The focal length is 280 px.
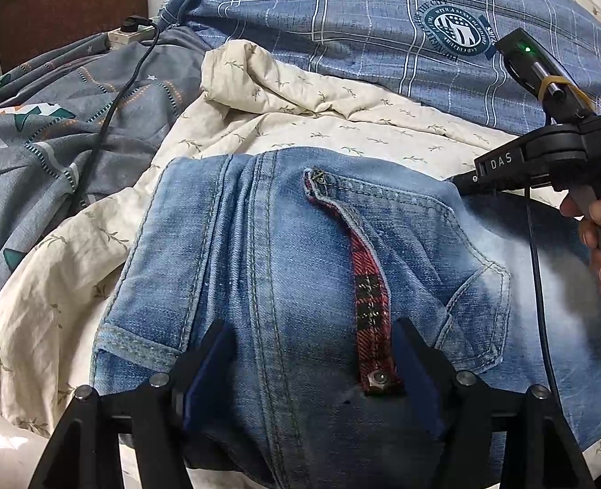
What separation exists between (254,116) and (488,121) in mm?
373

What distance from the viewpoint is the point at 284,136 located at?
29.3 centimetres

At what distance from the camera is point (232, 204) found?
129 millimetres

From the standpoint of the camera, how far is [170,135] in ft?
0.825

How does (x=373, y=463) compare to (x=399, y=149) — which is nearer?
(x=373, y=463)

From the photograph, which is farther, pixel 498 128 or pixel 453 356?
pixel 498 128

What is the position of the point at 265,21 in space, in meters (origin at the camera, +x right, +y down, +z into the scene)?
(-0.058, -0.348, 0.330)

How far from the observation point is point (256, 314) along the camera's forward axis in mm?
100

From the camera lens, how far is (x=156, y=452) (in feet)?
0.143

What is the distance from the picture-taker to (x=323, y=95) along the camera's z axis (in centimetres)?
34.9

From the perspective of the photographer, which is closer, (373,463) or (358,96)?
(373,463)

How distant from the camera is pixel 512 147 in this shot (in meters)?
0.119

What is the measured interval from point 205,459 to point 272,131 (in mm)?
311

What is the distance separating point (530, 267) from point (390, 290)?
0.419 feet

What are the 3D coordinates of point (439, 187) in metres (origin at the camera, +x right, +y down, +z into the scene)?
(0.089, -0.037, 0.160)

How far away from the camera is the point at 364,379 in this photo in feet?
0.303

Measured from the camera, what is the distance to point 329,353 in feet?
0.316

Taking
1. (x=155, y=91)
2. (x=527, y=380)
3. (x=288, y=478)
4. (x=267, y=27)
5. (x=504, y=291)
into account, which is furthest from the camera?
(x=267, y=27)

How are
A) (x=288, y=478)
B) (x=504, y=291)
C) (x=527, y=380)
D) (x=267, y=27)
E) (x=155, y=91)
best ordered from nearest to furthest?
(x=288, y=478) → (x=527, y=380) → (x=504, y=291) → (x=155, y=91) → (x=267, y=27)

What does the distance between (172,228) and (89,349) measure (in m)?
0.100

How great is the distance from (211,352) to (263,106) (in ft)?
1.020

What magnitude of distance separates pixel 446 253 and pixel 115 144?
0.920 ft

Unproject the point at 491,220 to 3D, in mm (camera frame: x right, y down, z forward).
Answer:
(143, -19, 172)
